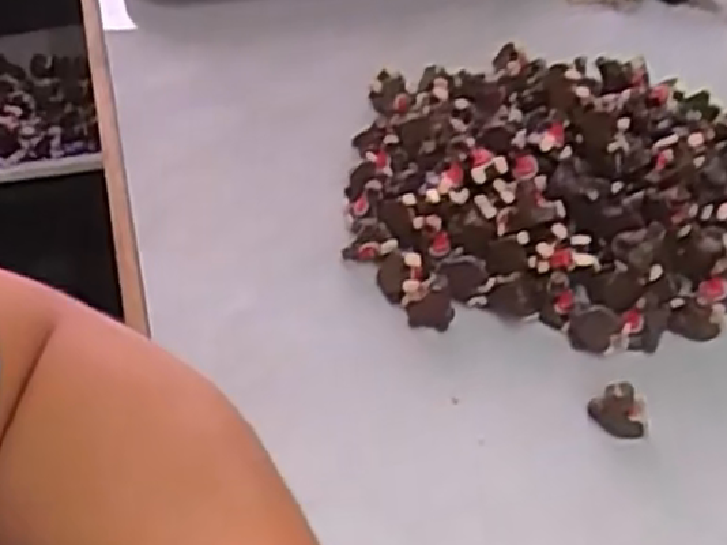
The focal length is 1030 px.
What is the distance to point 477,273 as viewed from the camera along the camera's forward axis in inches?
18.50

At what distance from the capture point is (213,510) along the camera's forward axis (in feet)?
1.049

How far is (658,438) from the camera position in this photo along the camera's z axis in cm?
43.0

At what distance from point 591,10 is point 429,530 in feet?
1.293

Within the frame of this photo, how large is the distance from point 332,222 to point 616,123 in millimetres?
142

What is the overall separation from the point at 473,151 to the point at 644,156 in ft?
0.285

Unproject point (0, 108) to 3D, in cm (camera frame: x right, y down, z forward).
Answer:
(-34.1, -15.4, 94.4)

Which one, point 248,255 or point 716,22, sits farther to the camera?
point 716,22

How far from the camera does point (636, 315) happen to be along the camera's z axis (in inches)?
17.86

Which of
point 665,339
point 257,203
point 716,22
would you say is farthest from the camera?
point 716,22

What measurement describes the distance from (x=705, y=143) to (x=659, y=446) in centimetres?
15.6

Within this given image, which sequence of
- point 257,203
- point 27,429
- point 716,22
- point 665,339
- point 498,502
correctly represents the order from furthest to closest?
point 716,22, point 257,203, point 665,339, point 498,502, point 27,429

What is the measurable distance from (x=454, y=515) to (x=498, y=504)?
18mm

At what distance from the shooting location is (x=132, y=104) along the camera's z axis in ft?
1.935

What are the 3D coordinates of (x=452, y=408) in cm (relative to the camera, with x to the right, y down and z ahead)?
(3.7, 5.6, 43.0)

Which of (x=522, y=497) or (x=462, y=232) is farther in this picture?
(x=462, y=232)

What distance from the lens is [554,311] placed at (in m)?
0.462

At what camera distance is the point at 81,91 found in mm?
1010

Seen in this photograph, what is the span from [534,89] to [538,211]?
0.079 metres

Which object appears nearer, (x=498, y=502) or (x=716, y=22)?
(x=498, y=502)

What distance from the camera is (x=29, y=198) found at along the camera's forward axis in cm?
79.0

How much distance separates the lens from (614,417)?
0.424 metres

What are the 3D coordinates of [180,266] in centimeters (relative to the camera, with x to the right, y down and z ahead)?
(-8.9, -0.3, 49.9)
